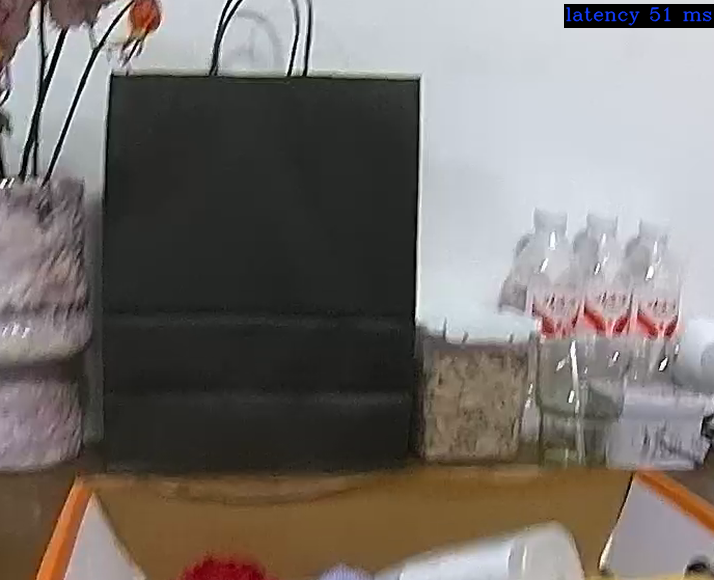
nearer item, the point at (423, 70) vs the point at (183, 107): The point at (183, 107).
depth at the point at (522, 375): 68 centimeters.
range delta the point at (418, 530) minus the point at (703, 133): -39 centimeters.
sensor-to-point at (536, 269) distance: 76 centimeters.
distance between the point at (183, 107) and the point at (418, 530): 38 centimeters.
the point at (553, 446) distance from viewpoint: 67 centimeters.
